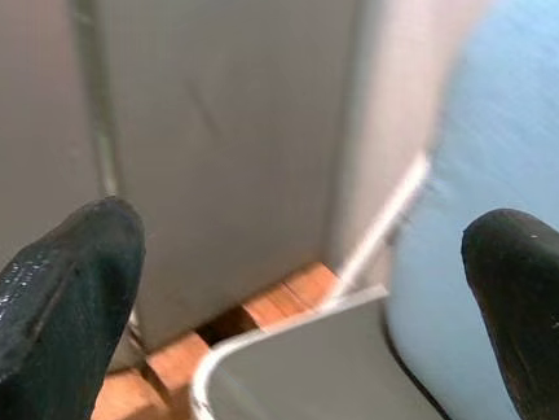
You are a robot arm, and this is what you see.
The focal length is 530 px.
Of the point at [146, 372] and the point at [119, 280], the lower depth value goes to the point at [119, 280].
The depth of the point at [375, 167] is 0.900 metres.
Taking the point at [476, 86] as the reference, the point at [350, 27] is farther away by 0.307 metres.
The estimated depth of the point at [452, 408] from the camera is 0.506 metres.
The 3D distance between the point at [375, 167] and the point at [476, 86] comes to 0.406 metres.
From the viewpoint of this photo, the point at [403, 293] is 0.558 metres away.
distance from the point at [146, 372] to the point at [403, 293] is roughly 0.483 metres
